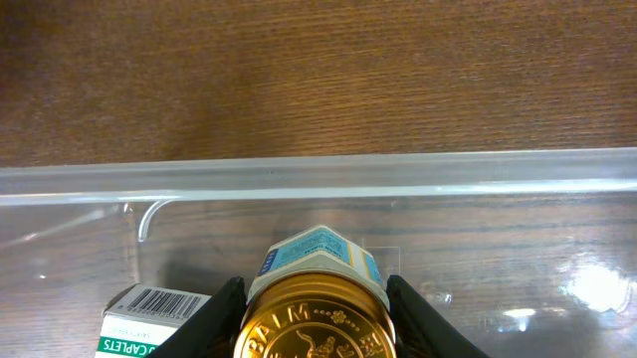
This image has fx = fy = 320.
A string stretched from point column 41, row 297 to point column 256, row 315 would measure 15.6 centimetres.
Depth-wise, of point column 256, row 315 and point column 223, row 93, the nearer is point column 256, row 315.
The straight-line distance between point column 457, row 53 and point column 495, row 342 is 13.6 centimetres.
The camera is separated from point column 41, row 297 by 16.1 centimetres.
